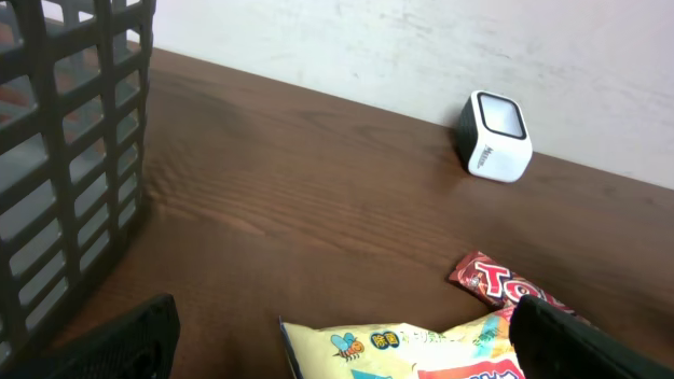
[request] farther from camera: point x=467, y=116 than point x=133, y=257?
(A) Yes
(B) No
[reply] (A)
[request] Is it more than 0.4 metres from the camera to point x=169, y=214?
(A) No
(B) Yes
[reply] (A)
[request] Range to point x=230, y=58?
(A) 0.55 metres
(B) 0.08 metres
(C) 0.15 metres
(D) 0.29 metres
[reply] (A)
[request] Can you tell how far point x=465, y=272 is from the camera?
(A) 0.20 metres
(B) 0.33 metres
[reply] (B)
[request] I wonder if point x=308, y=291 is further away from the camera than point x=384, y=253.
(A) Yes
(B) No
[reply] (B)
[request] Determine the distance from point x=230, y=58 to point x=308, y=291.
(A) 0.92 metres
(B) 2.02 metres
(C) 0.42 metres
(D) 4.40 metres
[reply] (C)
